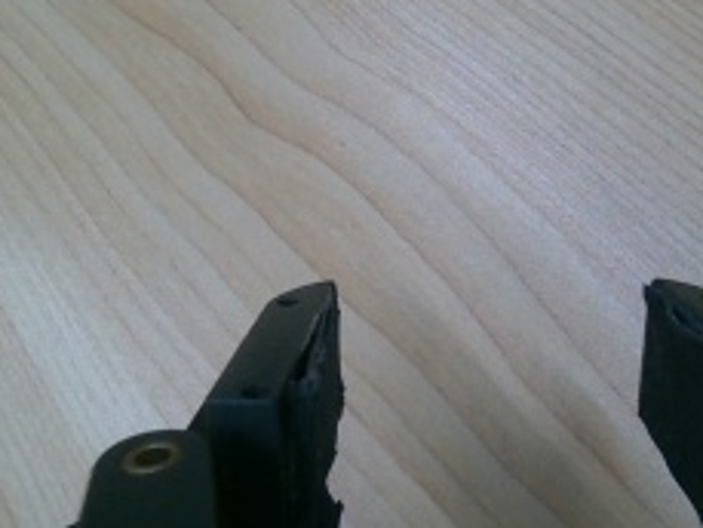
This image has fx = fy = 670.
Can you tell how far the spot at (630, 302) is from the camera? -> 5.1 inches
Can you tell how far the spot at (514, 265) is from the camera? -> 5.4 inches
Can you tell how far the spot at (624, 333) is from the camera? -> 5.0 inches
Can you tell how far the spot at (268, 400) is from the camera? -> 2.7 inches
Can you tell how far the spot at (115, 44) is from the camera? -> 7.1 inches
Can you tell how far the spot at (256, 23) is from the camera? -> 6.9 inches
